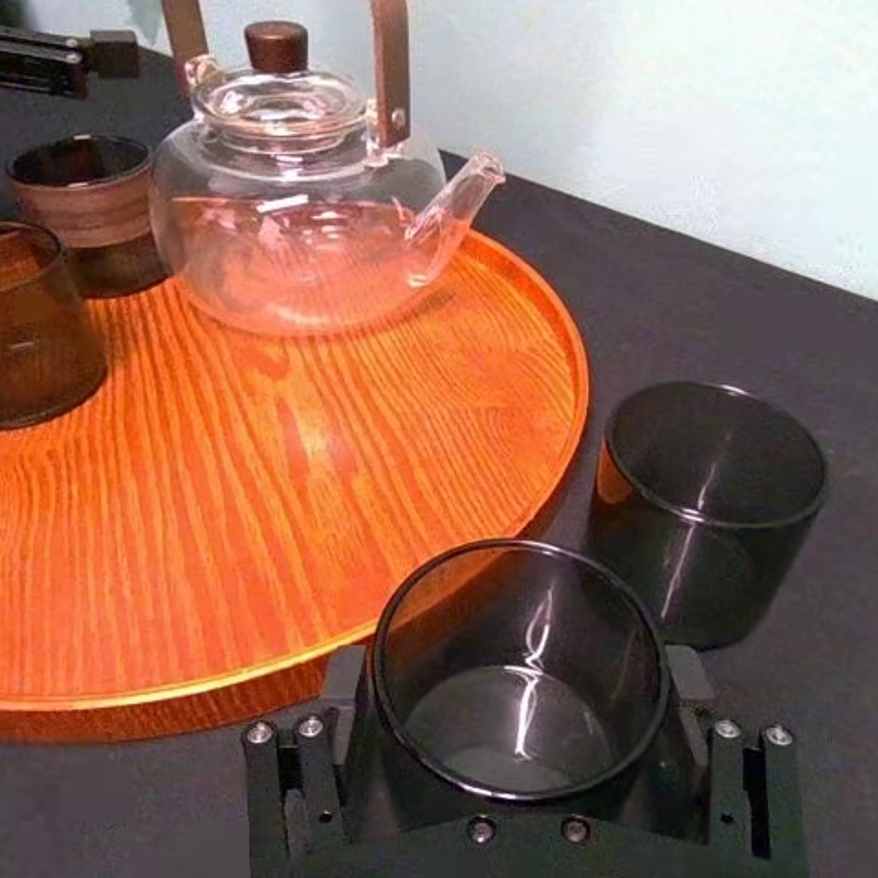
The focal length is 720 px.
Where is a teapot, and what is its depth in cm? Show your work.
Position in the image: (307, 215)
Edges: (247, 69), (393, 317)
Apparent span = sqrt((393 - 247)^2 + (317 - 69)^2) = 288 px
Physical span ≈ 12.6 cm
Distance = focal length * physical span / apparent span = 720 * 12.6 / 288 = 31.5 cm
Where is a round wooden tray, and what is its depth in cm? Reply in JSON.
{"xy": [147, 563], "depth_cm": 24.1}
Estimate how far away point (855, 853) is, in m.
0.18
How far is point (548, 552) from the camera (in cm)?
18.6
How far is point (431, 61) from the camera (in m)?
0.53
